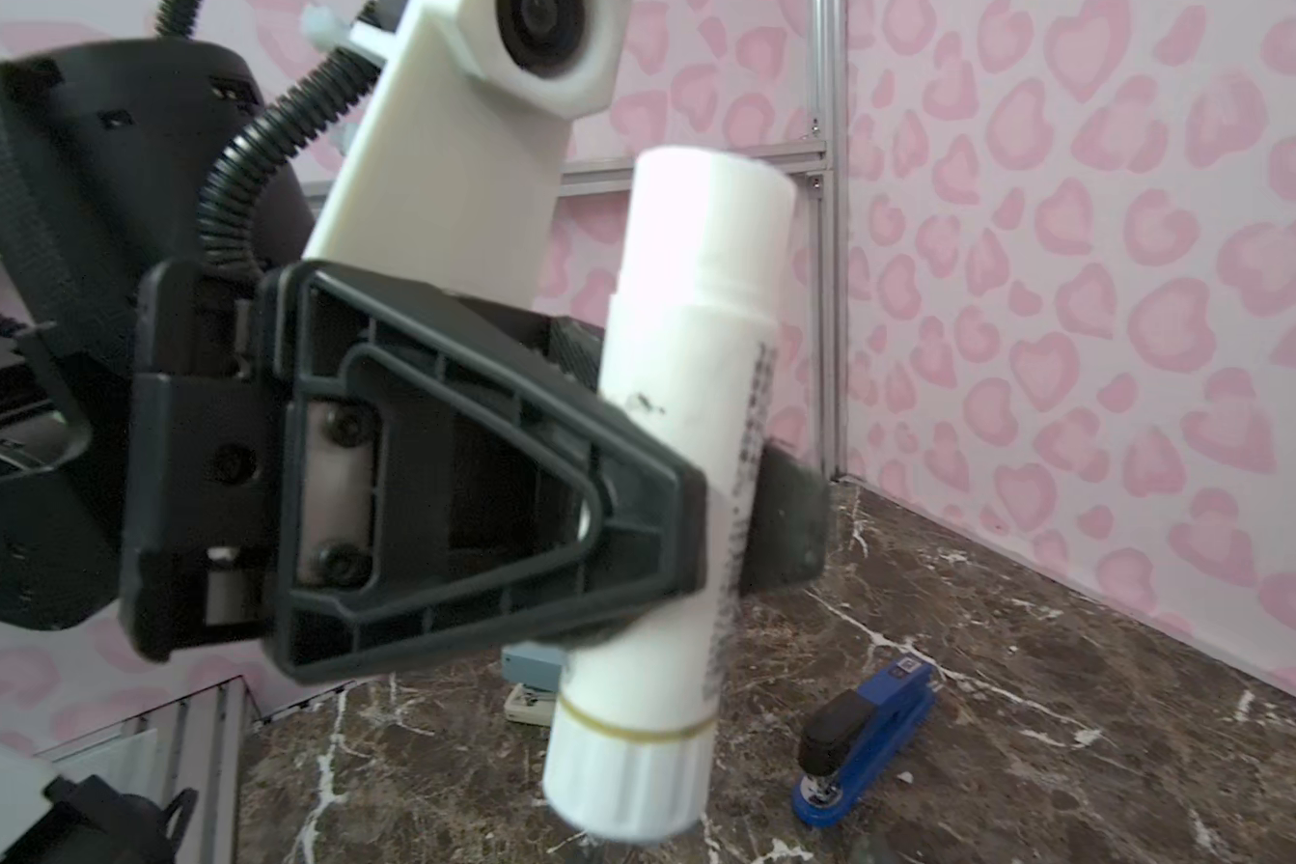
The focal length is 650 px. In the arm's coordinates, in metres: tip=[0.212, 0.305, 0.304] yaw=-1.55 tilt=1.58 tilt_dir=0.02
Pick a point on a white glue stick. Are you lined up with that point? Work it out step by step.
White glue stick: at (692, 329)
Where the gripper would land if lowered straight down: (714, 829)
Offset right in the image ≈ 0.003 m
Offset up in the image ≈ 0.022 m
Image right, in the arm's axes = (cos(yaw), sin(yaw)) = (cos(-1.55), sin(-1.55)) = (0.021, -1.000)
Image up, in the arm's axes = (-sin(yaw), cos(yaw)) = (1.000, 0.021)
Move = offset right × image right + offset up × image up = 0.003 × (0.021, -1.000) + 0.022 × (1.000, 0.021) = (0.022, -0.003) m
New position = tip + move = (0.212, 0.305) + (0.022, -0.003) = (0.234, 0.302) m
Distance to move = √(0.022² + (-0.003)²) = 0.022 m
Lined up (within 0.02 m)? 0.022 ≥ 0.02, so no
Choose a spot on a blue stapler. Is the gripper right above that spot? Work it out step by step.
Blue stapler: at (866, 724)
Where the gripper would land if lowered straight down: (714, 829)
Offset right in the image ≈ 0.078 m
Offset up in the image ≈ 0.263 m
Image right, in the arm's axes = (cos(yaw), sin(yaw)) = (cos(-1.55), sin(-1.55)) = (0.021, -1.000)
Image up, in the arm's axes = (-sin(yaw), cos(yaw)) = (1.000, 0.021)
Move = offset right × image right + offset up × image up = 0.078 × (0.021, -1.000) + 0.263 × (1.000, 0.021) = (0.265, -0.072) m
New position = tip + move = (0.212, 0.305) + (0.265, -0.072) = (0.477, 0.233) m
Distance to move = √(0.265² + (-0.072)²) = 0.275 m
Lined up (within 0.02 m)? 0.275 ≥ 0.02, so no
